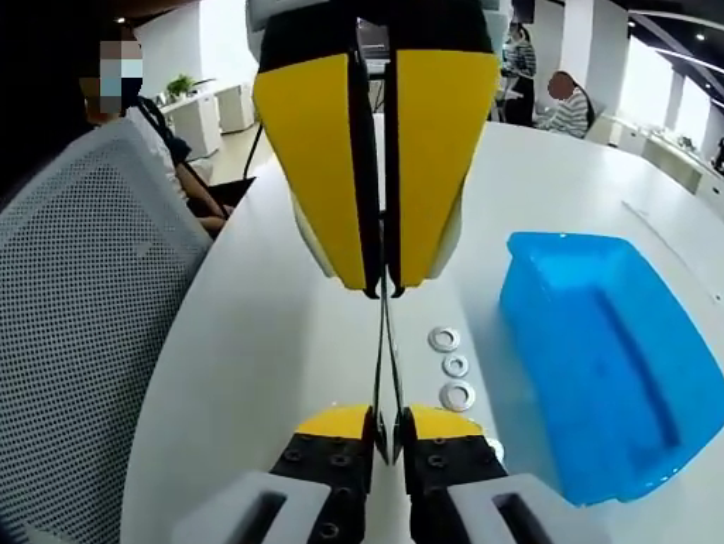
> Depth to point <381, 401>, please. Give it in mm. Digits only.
147
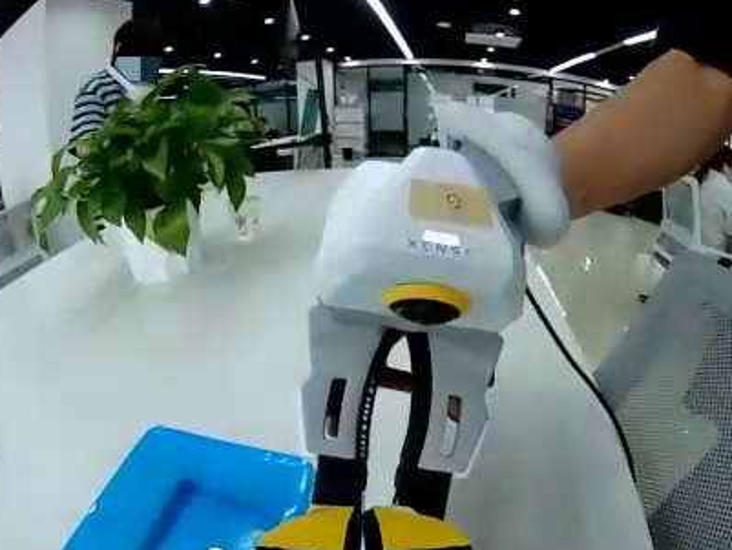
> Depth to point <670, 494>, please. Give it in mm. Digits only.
200
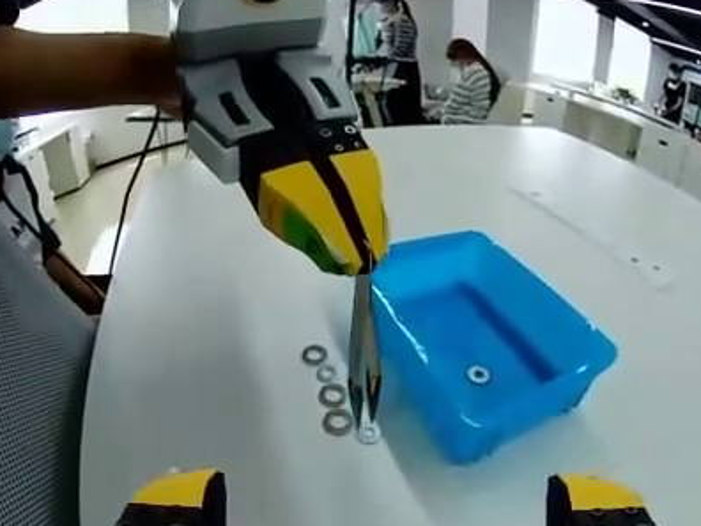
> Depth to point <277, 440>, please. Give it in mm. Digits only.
207
